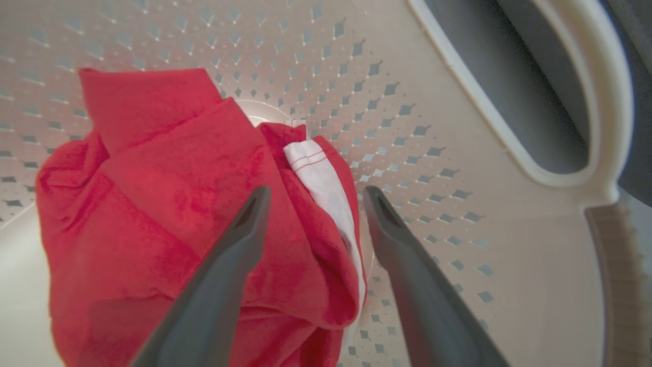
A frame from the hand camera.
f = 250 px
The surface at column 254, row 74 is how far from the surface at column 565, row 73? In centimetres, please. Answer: 31.1 centimetres
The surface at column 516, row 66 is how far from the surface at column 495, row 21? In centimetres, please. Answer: 5.9 centimetres
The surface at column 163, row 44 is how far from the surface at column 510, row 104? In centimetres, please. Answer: 36.5 centimetres
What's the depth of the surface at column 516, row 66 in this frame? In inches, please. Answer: 11.6 inches
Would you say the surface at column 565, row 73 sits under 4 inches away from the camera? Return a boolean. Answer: false
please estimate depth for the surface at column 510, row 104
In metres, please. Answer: 0.309 metres
